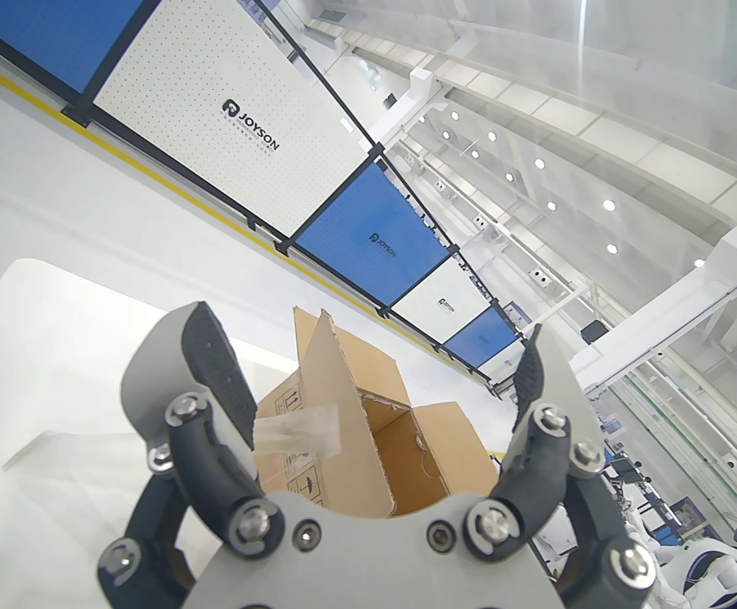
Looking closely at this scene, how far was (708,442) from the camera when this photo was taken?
17.357 feet

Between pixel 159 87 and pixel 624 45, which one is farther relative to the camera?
pixel 624 45

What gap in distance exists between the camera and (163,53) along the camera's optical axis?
167.8cm

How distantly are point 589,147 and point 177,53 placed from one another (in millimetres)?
5965

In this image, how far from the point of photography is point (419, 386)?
10.322ft

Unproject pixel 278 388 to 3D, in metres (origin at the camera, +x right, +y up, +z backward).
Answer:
(-0.130, -0.123, -0.462)

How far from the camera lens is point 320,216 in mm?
2666

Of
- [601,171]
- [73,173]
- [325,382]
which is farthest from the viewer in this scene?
[601,171]

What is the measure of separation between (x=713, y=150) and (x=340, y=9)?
25.990 feet

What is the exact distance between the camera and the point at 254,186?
2.324m

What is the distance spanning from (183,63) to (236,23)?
1.203 ft

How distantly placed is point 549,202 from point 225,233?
272.61 inches

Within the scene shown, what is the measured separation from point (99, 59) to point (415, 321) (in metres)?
3.471

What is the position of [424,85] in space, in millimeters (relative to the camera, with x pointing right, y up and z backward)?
(1106, 4376, -6318)

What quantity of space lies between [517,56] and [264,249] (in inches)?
231.75

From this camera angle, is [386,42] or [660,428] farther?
[386,42]

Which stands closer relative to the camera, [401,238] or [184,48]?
[184,48]

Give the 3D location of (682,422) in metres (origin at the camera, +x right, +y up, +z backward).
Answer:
(6.132, -2.312, -5.659)

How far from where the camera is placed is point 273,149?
220.5 centimetres

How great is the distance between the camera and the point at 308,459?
35.6 cm

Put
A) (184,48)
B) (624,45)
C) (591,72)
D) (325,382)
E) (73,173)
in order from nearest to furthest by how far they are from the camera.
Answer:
(325,382) → (73,173) → (184,48) → (624,45) → (591,72)

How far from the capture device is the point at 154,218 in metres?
1.720

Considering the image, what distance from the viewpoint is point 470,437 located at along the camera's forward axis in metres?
0.655
